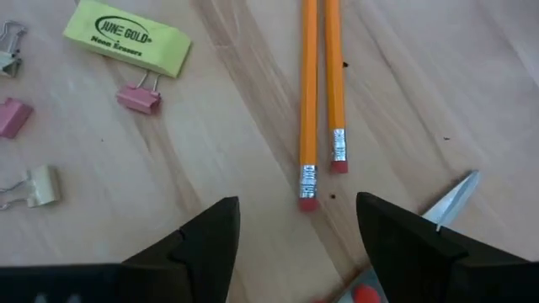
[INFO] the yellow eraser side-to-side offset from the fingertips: left by 71 mm
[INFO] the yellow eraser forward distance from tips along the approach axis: 27 mm
